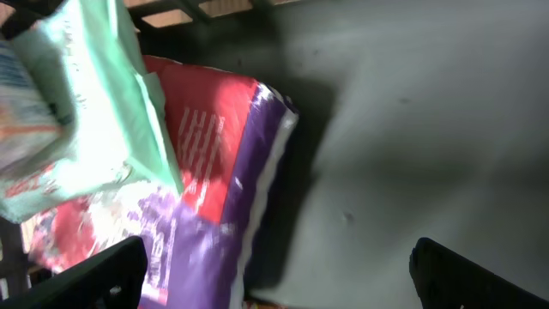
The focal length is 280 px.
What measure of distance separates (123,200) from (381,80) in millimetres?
142

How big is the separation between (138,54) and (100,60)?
0.01 meters

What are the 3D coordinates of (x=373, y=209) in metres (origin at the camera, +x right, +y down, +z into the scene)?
(0.054, 0.030, 0.154)

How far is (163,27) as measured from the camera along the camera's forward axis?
171mm

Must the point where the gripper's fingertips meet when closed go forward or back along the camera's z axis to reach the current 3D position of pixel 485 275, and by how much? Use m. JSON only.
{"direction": "back", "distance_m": 0.028}

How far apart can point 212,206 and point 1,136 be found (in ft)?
0.26

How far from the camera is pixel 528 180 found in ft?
0.43

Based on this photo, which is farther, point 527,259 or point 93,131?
point 527,259

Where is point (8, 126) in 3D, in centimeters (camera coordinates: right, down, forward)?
(-9.7, -1.0, 10.0)

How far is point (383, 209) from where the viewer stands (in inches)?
6.01

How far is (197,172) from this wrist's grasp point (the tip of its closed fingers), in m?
0.05

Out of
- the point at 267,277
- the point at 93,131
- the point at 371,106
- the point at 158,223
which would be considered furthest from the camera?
the point at 267,277

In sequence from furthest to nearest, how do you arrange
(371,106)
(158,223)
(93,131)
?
(371,106), (158,223), (93,131)

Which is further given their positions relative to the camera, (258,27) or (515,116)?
(258,27)

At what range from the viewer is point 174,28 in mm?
172

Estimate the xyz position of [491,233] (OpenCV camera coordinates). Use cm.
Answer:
(10.8, 3.9, 13.8)

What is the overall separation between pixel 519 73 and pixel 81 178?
20.0cm

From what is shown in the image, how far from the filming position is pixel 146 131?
0.343 ft

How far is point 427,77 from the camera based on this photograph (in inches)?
5.51

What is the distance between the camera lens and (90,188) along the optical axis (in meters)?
0.11

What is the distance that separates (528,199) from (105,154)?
0.19m

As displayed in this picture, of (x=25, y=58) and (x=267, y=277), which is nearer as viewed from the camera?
(x=25, y=58)

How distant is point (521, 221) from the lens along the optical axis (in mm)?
134

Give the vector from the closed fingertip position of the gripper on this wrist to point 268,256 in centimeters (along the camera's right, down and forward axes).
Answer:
(-0.4, 3.0, 7.9)

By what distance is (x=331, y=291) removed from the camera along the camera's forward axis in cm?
16.4

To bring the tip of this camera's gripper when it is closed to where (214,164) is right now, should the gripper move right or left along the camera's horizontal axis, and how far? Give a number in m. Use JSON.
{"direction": "left", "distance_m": 0.026}

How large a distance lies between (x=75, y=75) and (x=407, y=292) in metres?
0.19
